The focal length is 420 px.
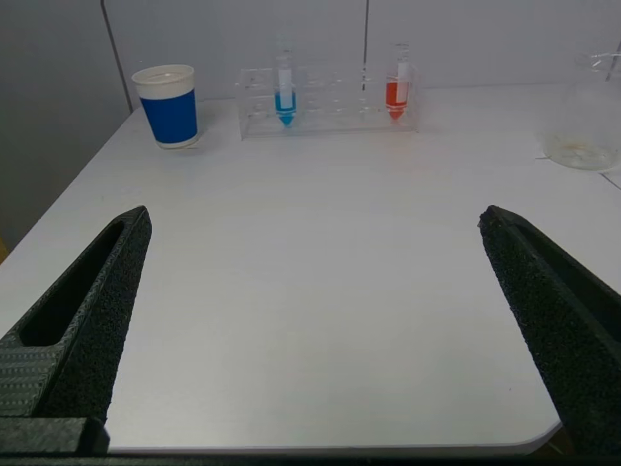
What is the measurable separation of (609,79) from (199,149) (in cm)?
45.5

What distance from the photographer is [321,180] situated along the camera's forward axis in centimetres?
46.6

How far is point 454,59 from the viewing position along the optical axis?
690mm

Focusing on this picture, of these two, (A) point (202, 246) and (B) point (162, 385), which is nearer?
(B) point (162, 385)

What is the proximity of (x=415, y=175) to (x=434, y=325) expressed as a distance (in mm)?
216

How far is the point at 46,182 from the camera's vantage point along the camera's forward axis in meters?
0.887

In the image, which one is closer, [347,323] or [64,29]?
[347,323]

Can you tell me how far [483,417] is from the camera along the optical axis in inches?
9.56

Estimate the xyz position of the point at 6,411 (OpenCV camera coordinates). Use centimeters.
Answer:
(-4.5, 2.6, 5.8)

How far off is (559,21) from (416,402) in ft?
2.189

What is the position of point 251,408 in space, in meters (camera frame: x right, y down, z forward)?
(-0.035, 0.106, 0.249)

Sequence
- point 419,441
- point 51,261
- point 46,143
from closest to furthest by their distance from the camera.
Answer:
point 419,441
point 51,261
point 46,143

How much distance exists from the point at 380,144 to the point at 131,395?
1.340 ft

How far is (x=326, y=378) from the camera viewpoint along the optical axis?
0.265 meters

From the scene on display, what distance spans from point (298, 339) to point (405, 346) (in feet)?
0.236

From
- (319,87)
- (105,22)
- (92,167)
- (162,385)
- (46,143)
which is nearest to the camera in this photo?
(162,385)

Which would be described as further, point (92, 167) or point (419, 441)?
point (92, 167)

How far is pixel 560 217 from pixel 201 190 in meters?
0.358

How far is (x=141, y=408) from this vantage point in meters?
0.251

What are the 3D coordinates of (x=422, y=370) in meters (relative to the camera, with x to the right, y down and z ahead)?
(0.070, 0.087, 0.269)

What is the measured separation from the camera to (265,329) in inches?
11.72

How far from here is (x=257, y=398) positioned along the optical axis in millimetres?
255

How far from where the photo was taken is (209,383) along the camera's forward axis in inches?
10.38
